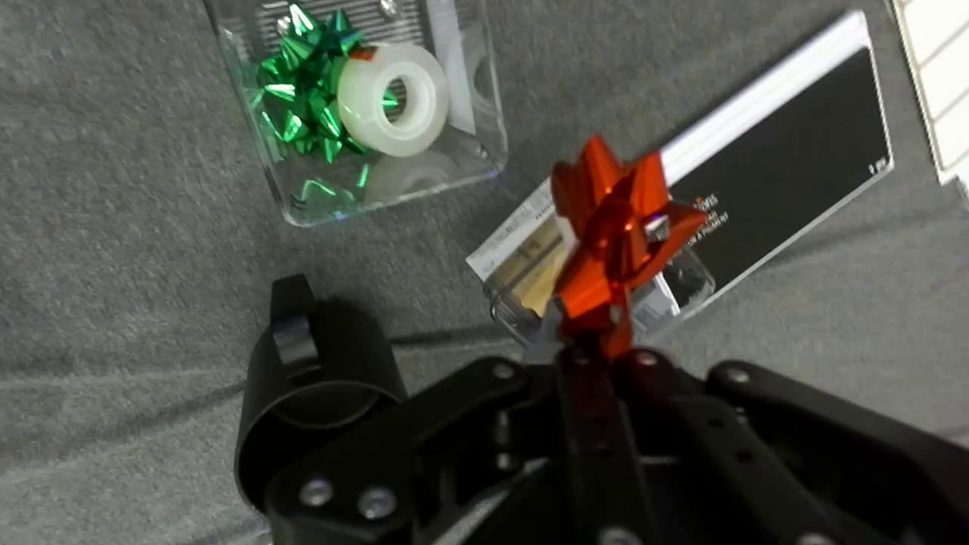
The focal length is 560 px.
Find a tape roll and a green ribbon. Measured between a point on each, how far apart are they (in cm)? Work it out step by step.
Tape roll: pixel (398, 61), depth ≈ 26.5 cm
Green ribbon: pixel (297, 76), depth ≈ 26.5 cm
Offset across the image ≈ 4.9 cm
Depth offset = 26.5 − 26.5 = 0.0 cm
Total distance = √(offset across the image² + depth offset²) = √(4.9² + 0.0²) = 4.9 cm
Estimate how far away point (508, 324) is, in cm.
30.9
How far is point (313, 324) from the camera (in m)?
0.288
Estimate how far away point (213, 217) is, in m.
0.300
